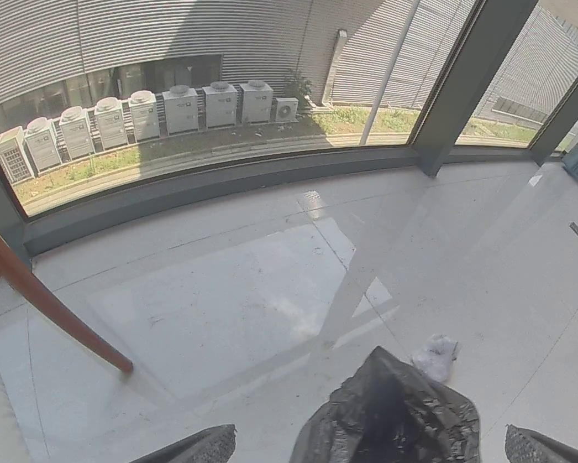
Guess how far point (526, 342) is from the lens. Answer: Roughly 26.1 inches from the viewpoint.
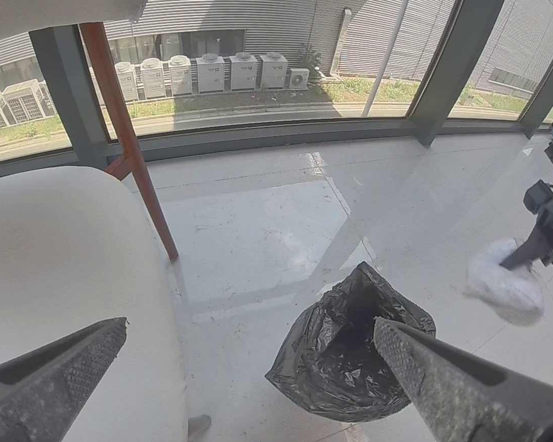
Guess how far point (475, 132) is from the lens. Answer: Roughly 58.9 inches from the viewpoint.
